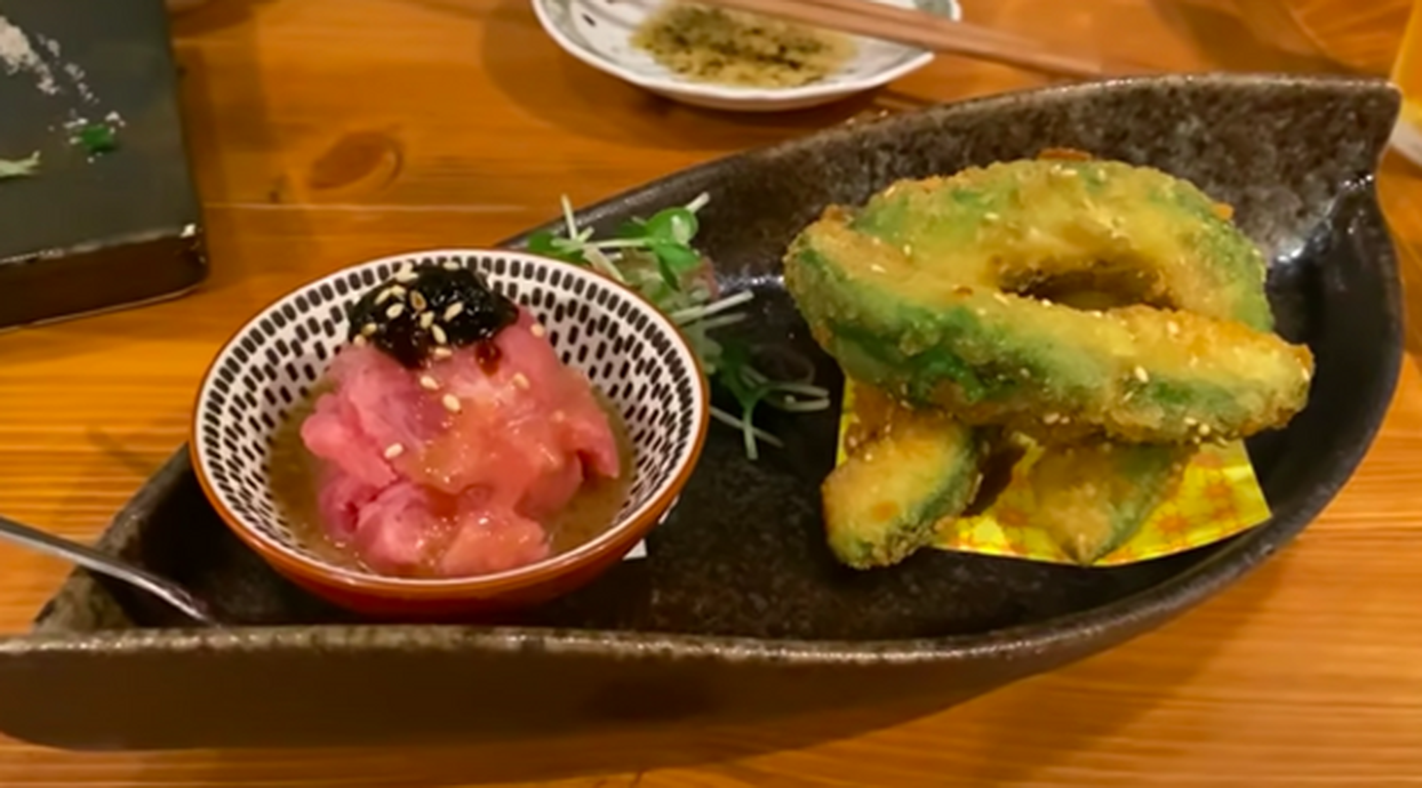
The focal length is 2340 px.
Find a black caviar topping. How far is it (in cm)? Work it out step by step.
Location: (429, 312)
Edges: (351, 322), (512, 303)
Apparent size = sqrt((512 - 351)^2 + (322 - 303)^2) = 162 px
Physical size ≈ 3.2 cm
Distance from the camera = focal length * physical size / apparent size = 2340 * 3.2 / 162 = 46.2 cm
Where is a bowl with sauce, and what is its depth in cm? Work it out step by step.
Location: (448, 431)
Edges: (192, 452), (708, 410)
Apparent size = sqrt((708 - 192)^2 + (452 - 410)^2) = 518 px
Physical size ≈ 10.0 cm
Distance from the camera = focal length * physical size / apparent size = 2340 * 10.0 / 518 = 45.2 cm
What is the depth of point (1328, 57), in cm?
66.9
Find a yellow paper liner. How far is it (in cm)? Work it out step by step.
Location: (1166, 530)
Edges: (836, 463), (1266, 509)
Apparent size = sqrt((1266 - 836)^2 + (509 - 463)^2) = 432 px
Physical size ≈ 9.0 cm
Distance from the camera = focal length * physical size / apparent size = 2340 * 9.0 / 432 = 48.8 cm
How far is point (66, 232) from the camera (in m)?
0.536
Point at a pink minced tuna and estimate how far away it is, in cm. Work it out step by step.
Location: (454, 454)
Edges: (322, 482), (607, 422)
Apparent size = sqrt((607 - 322)^2 + (482 - 422)^2) = 291 px
Physical size ≈ 5.6 cm
Distance from the camera = focal length * physical size / apparent size = 2340 * 5.6 / 291 = 45.0 cm
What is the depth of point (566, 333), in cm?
49.5
